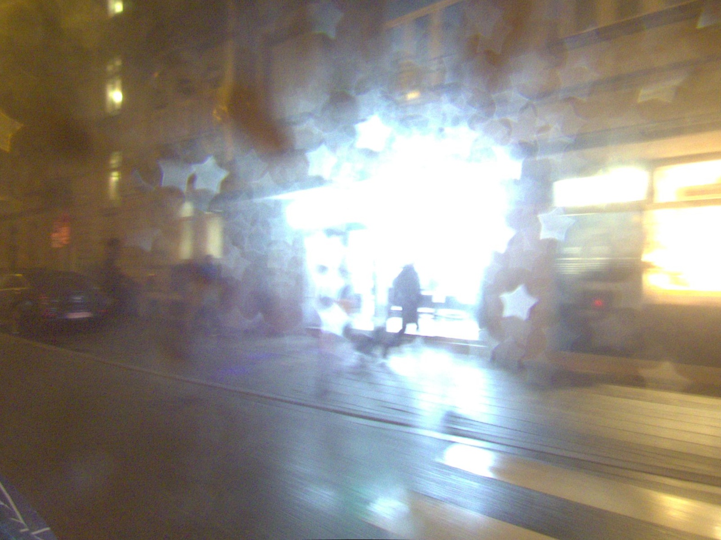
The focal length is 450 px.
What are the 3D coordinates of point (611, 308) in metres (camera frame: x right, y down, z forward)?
(3.64, 0.54, 6.53)

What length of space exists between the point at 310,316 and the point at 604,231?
20.4 ft

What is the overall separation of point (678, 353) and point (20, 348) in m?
11.5

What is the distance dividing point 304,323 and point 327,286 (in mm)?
1080

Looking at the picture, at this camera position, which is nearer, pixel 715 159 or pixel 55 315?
pixel 715 159

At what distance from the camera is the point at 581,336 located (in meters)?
6.79

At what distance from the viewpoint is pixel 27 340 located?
9.90 metres

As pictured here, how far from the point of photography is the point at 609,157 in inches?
249

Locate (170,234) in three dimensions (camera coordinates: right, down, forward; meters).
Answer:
(-5.93, -1.08, 14.00)

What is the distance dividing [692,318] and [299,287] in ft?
23.8

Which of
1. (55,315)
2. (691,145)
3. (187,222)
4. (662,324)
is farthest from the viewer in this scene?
(187,222)

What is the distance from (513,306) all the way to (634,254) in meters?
1.88

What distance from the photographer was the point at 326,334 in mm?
9829

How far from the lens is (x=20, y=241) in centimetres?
2184

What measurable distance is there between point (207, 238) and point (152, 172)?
3.63 metres

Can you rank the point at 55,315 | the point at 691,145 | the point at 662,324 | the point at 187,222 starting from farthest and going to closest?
the point at 187,222, the point at 55,315, the point at 662,324, the point at 691,145

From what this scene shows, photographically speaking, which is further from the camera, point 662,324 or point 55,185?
point 55,185

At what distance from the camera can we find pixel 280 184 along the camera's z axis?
29.4 ft

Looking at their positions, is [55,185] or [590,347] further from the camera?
[55,185]

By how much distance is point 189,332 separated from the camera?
1046 centimetres

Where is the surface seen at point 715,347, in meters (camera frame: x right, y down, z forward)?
(4.59, 0.97, 5.82)

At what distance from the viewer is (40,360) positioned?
7.67m

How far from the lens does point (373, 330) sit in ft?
23.5
